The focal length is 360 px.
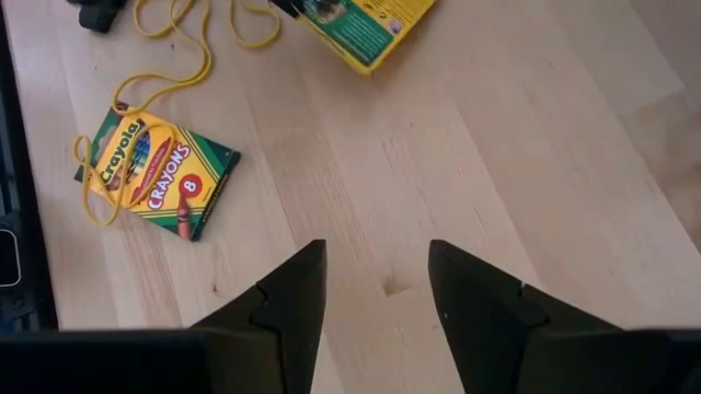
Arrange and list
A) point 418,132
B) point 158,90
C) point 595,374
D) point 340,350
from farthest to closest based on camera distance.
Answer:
point 158,90, point 418,132, point 340,350, point 595,374

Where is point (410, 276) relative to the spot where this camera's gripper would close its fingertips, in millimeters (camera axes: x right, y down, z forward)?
(30, 35, 125)

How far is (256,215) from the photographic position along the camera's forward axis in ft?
0.84

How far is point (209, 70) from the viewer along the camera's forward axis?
282 millimetres

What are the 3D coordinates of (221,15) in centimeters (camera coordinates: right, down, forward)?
(-10.4, -14.7, 29.0)

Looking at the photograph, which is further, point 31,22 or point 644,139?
point 31,22

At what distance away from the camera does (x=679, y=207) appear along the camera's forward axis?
0.22 meters

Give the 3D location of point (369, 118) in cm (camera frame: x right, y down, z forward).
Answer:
(1.5, -5.6, 25.8)

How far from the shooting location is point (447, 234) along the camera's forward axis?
0.24 metres

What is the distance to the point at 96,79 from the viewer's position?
11.59 inches

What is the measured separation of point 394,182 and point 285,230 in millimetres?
84

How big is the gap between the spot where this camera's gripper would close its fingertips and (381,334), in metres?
0.14

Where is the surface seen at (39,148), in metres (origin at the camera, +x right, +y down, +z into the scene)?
(-0.254, -0.039, 0.290)

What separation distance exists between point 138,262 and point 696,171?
15.04 inches

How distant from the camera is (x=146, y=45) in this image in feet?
0.96

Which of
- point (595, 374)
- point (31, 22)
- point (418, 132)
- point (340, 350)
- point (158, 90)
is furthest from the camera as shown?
point (31, 22)

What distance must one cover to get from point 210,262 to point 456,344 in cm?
20.7

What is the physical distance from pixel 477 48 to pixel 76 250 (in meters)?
0.34

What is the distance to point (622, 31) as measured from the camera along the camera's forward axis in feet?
0.81

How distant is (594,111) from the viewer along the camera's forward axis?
0.24 meters

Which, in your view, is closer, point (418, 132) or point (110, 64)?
point (418, 132)

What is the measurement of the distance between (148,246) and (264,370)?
0.25 metres

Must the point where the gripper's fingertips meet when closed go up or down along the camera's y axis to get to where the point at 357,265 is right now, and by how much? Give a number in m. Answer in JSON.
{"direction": "down", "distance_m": 0.028}

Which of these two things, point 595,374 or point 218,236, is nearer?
point 595,374

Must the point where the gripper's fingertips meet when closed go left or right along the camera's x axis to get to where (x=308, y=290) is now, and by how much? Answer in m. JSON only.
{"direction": "left", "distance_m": 0.019}

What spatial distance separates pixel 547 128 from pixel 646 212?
0.263 ft

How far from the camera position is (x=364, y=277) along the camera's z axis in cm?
23.8
